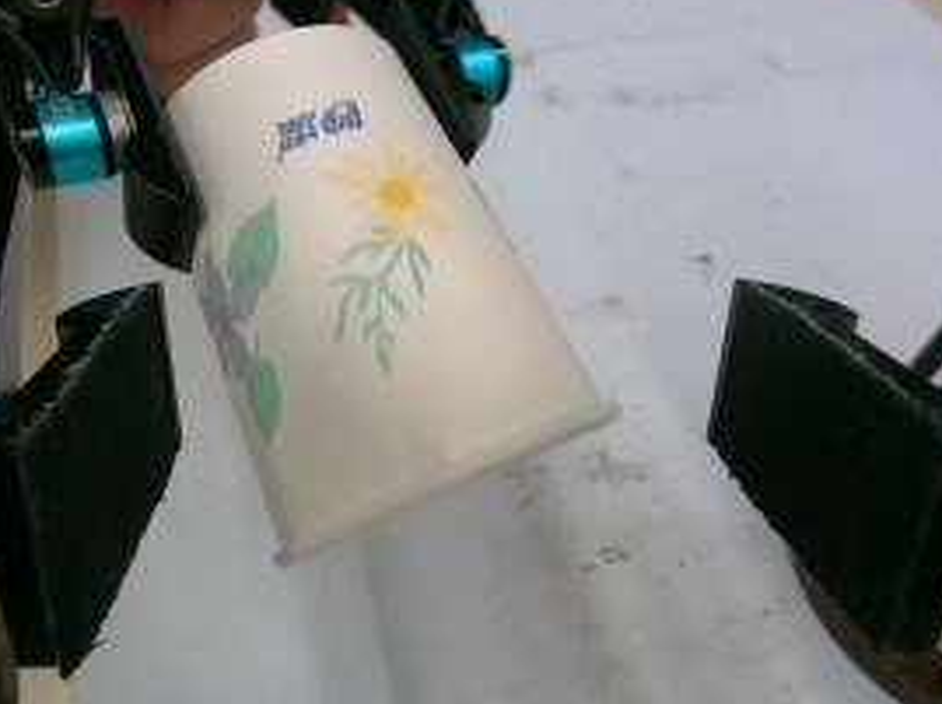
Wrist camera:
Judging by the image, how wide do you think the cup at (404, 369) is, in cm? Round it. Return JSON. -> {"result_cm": 5}
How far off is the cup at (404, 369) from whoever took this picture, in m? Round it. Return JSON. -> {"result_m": 0.12}
